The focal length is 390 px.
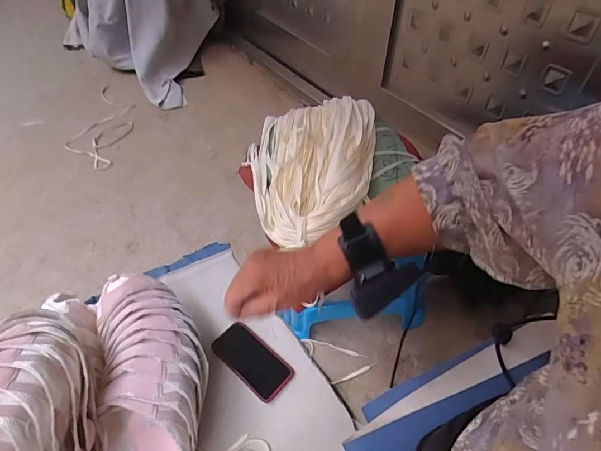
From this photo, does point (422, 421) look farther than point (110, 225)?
No

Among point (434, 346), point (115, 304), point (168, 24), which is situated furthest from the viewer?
point (168, 24)

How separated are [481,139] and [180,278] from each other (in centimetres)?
75.3

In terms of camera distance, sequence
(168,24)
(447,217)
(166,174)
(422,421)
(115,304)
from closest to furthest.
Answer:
(447,217), (422,421), (115,304), (166,174), (168,24)

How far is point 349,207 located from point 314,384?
379 mm

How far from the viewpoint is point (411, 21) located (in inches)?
39.53

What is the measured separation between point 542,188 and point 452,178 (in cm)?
7.5

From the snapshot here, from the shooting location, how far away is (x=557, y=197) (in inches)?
9.42

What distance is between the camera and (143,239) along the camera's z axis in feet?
3.341

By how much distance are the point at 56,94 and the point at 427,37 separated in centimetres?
142.8

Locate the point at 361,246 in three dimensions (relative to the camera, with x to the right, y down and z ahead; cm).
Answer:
(5.7, 2.0, 36.0)

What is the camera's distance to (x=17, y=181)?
1.194m

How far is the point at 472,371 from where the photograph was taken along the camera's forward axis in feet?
1.544

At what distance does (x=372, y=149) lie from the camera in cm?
66.8

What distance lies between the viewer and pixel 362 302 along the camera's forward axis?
1.224 ft

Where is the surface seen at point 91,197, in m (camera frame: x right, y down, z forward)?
(-0.611, -0.081, 1.126)

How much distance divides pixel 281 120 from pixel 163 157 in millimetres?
678

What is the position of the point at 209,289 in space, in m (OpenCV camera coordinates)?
(-0.210, 0.148, 0.885)

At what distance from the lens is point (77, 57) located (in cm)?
177.0

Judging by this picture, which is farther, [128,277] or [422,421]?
[128,277]

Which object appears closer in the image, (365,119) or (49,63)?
(365,119)

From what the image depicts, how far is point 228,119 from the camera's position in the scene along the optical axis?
4.544 ft

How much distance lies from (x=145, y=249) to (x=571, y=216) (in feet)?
3.129
